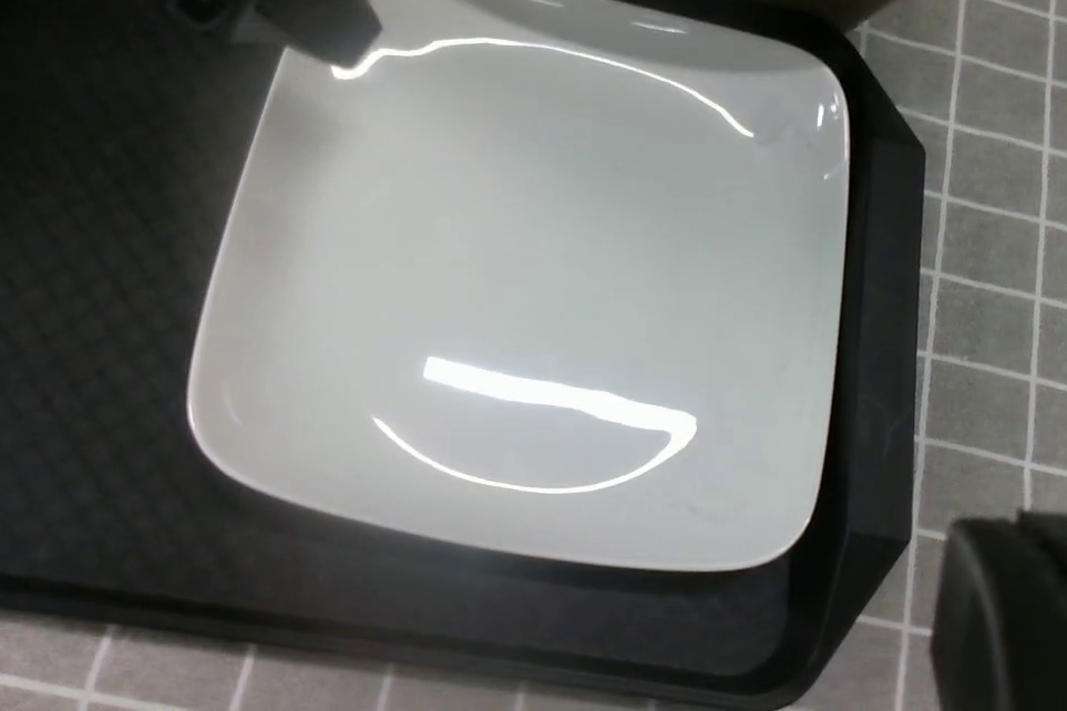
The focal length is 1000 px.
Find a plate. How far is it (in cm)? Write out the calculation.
Position in the image: (516, 347)
Edges: (236, 198), (836, 347)
Span in pixels = sqrt((836 - 236)^2 + (347 - 198)^2) = 618 px
True span: about 24.2 cm
Distance = focal length * true span / span in pixels = 1000 * 24.2 / 618 = 39.2 cm
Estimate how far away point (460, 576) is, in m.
0.371
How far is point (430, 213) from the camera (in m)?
0.408
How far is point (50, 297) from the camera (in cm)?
37.6
